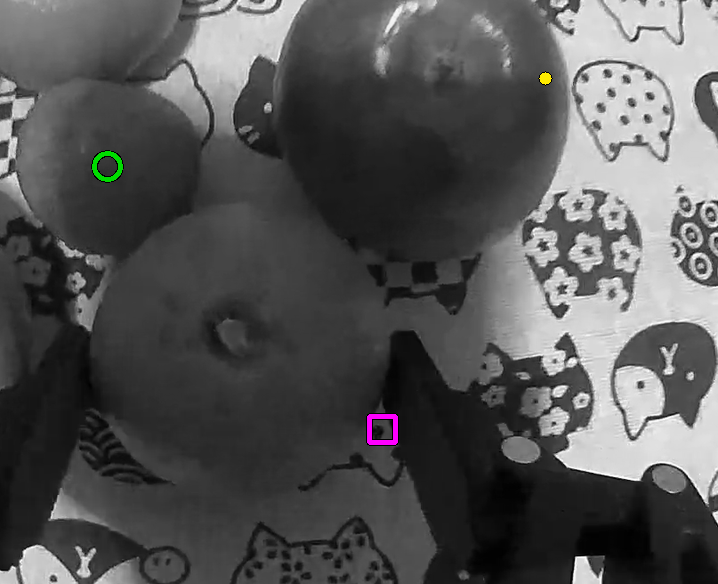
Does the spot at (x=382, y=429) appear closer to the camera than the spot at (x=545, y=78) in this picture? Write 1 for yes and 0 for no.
0
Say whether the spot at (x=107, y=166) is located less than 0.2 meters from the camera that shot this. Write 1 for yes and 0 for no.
1
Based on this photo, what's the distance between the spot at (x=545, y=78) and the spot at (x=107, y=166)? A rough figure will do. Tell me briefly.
About 0.09 meters apart.
